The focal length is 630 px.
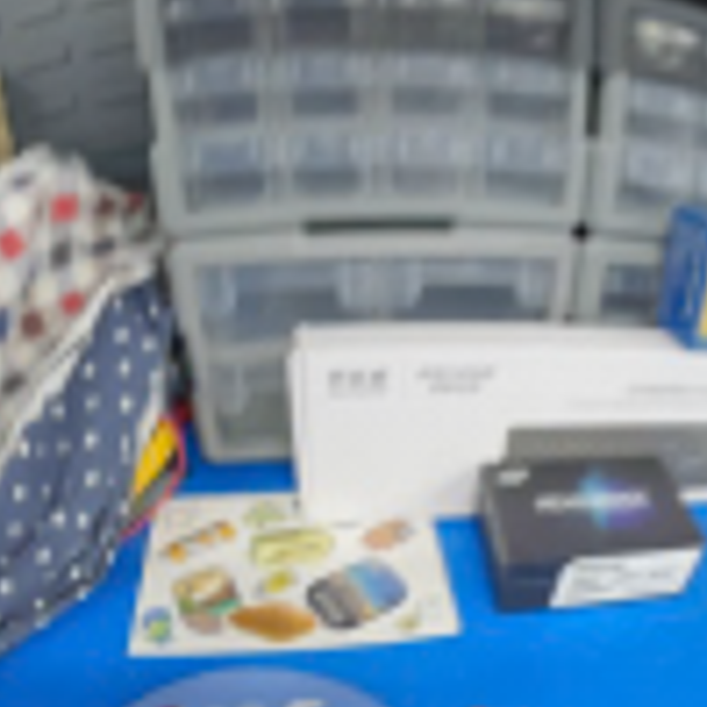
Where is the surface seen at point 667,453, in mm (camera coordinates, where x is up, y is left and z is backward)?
(-65, -239, -427)

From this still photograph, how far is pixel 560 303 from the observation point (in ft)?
1.434

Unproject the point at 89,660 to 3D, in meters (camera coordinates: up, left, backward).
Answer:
(-0.187, 0.167, -0.332)

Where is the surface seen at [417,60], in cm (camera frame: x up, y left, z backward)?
(18.6, -4.2, -36.0)

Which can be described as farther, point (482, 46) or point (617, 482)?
point (617, 482)

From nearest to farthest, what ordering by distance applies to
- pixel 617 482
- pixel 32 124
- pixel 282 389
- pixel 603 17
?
pixel 603 17, pixel 617 482, pixel 282 389, pixel 32 124

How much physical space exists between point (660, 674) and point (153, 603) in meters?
0.335

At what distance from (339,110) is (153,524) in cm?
32.3

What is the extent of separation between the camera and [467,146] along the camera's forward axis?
0.390 m

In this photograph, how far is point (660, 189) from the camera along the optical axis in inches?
15.60

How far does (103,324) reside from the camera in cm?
41.3

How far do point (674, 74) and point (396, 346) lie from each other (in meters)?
0.277

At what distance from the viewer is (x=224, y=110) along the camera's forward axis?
1.217 feet

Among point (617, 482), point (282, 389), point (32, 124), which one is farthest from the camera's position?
point (32, 124)

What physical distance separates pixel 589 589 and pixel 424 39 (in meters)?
0.359

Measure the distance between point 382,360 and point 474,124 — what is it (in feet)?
0.546

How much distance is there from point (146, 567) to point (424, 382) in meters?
0.231

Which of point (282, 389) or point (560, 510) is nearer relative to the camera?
point (560, 510)

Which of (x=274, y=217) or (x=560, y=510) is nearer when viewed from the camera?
(x=560, y=510)

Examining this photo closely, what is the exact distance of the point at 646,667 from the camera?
0.323 metres

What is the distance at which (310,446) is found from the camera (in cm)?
41.1

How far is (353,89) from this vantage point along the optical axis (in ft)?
1.216

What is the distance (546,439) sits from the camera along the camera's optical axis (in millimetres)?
416
